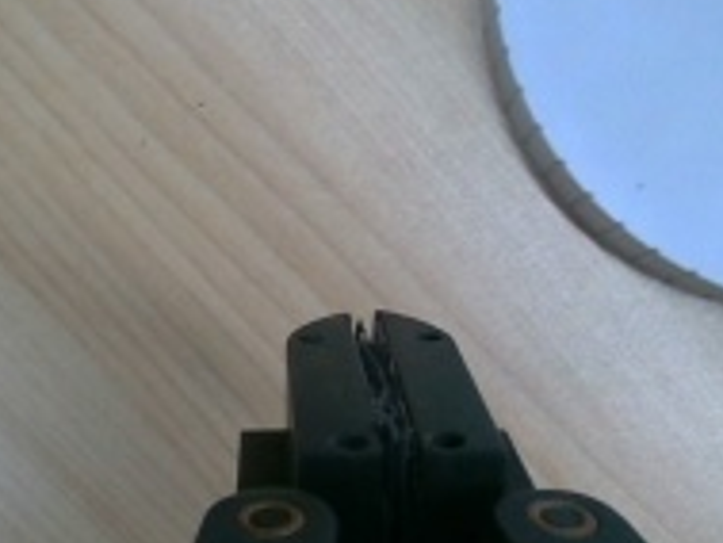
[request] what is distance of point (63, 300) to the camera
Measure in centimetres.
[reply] 21.5 centimetres
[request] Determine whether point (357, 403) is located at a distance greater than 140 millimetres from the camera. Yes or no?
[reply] no
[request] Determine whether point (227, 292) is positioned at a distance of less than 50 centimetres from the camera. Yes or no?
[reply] yes
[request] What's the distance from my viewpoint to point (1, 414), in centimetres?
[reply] 21.3 centimetres
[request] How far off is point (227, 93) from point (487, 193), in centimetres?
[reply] 7.2 centimetres
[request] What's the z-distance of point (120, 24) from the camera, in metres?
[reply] 0.221 metres
